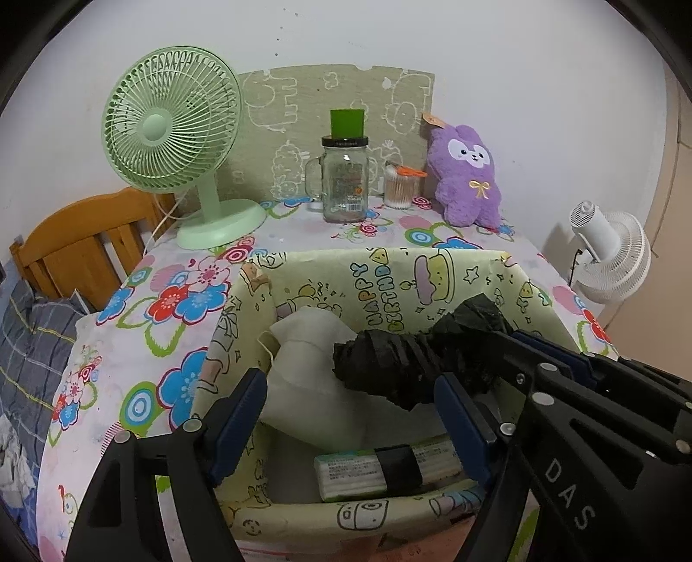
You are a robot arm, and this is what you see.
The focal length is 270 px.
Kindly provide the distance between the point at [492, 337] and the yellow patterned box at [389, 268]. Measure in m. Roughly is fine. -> approx. 0.09 m
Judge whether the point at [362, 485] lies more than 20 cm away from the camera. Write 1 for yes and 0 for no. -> 0
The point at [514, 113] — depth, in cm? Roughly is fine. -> approx. 40 cm
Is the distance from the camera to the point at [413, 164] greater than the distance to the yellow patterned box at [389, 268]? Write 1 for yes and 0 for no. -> 1
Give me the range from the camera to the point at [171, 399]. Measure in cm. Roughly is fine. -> approx. 19 cm
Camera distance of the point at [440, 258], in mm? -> approx. 175 mm
